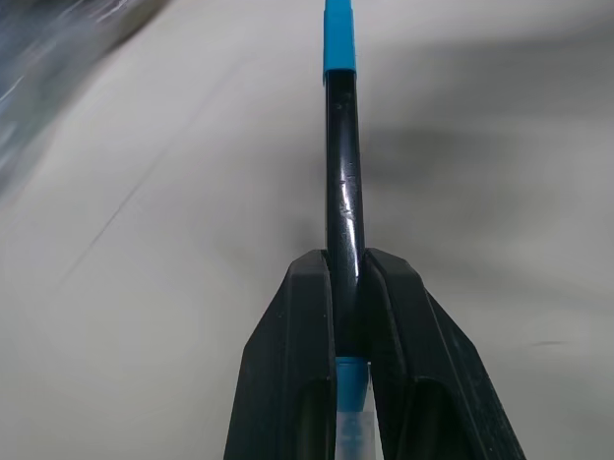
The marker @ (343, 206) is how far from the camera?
From where the picture was taken, the marker @ (343, 206) is about 9.9 cm away.
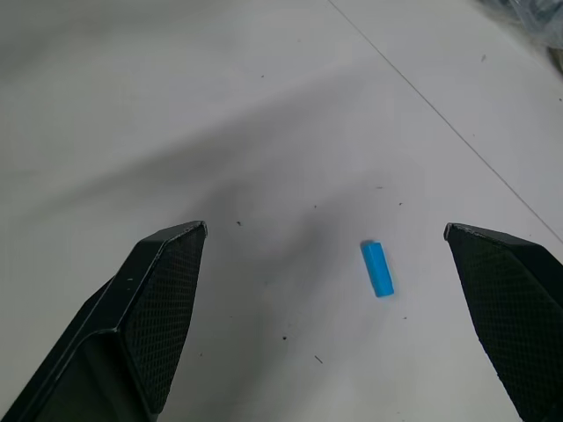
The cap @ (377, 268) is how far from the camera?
From where the picture was taken, the cap @ (377, 268) is about 19.9 cm away.
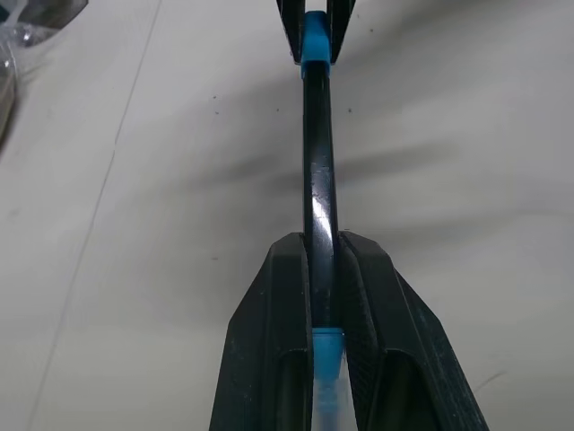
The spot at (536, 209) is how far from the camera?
From where the picture was taken, the spot at (536, 209) is about 13.9 cm away.
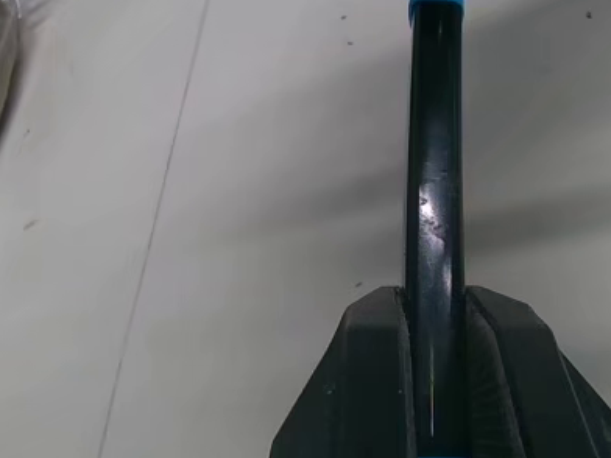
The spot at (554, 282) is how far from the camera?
From where the picture was taken, the spot at (554, 282) is about 15.6 cm away.
